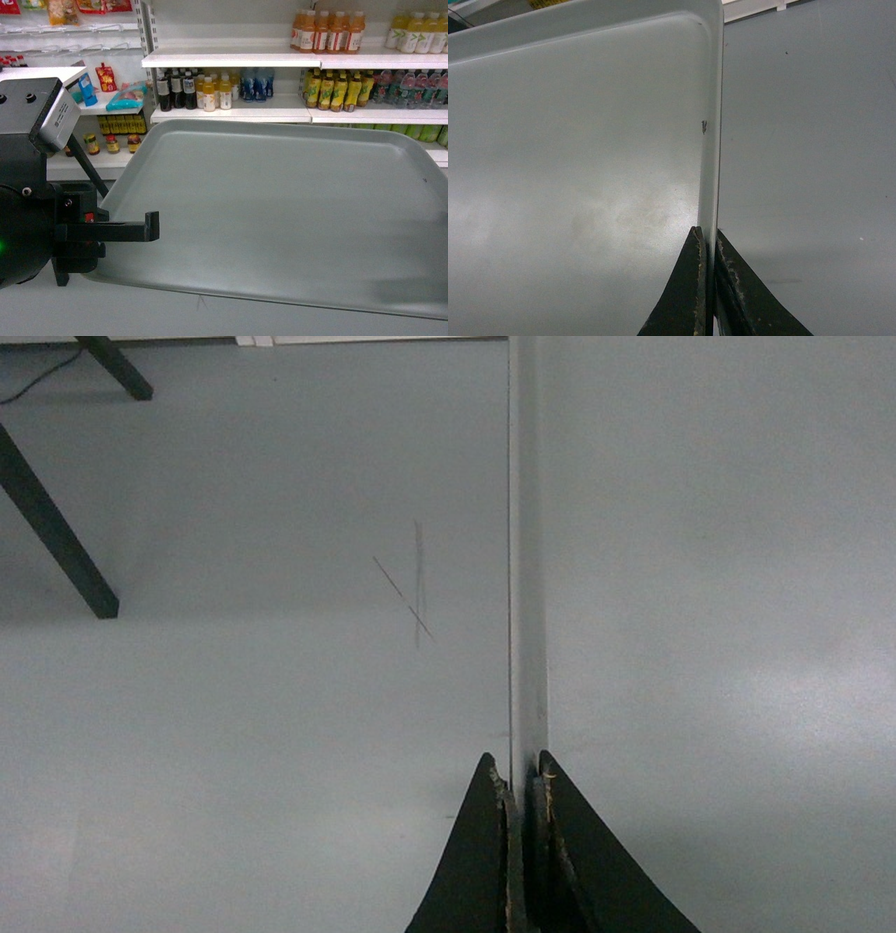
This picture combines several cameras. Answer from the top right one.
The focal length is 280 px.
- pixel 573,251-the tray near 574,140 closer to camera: pixel 573,251
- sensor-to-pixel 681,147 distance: 121 mm
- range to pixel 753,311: 64 mm
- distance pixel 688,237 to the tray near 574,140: 85 mm
